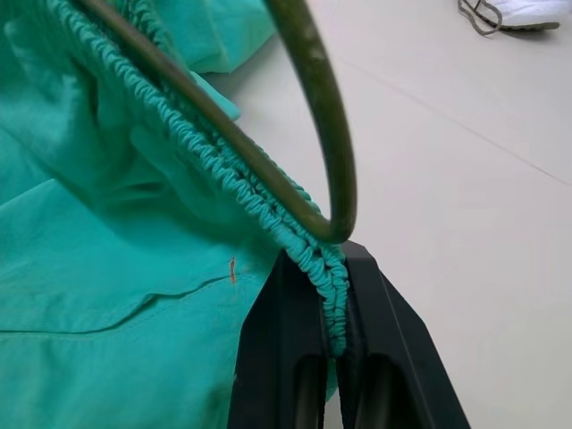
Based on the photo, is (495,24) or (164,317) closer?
(164,317)

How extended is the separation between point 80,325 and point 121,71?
81 mm

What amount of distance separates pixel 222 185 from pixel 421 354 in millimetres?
47

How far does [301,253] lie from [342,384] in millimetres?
26

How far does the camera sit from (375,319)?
0.207ft

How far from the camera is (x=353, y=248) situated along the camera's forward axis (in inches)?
3.00

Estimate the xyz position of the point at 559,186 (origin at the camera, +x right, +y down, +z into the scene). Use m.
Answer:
(0.199, -0.020, 0.250)

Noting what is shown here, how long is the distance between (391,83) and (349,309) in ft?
0.886

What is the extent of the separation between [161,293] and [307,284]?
0.206ft

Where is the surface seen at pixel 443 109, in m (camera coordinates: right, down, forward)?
(0.131, -0.085, 0.282)

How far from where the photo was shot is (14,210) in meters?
0.131

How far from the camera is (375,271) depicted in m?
0.071

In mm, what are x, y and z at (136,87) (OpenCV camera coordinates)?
(-28, -24, 66)

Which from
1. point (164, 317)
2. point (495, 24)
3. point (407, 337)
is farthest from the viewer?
point (495, 24)

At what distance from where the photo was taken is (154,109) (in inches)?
2.66

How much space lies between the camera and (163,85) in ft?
0.219

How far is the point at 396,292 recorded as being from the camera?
7.0 centimetres

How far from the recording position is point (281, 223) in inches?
2.71

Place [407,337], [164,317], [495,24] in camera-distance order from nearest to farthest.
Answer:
[407,337] < [164,317] < [495,24]

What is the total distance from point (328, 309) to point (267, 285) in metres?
0.012

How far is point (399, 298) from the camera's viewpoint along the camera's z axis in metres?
0.069

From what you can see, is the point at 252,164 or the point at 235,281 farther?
the point at 235,281
